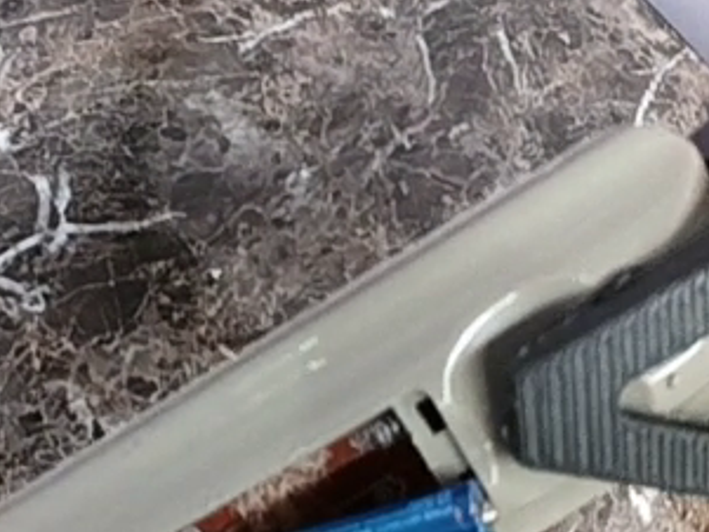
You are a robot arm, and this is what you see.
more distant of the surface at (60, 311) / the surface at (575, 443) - The surface at (60, 311)
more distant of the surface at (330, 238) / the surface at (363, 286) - The surface at (330, 238)
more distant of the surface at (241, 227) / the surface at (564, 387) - The surface at (241, 227)
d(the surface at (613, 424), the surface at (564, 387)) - 0.4 in
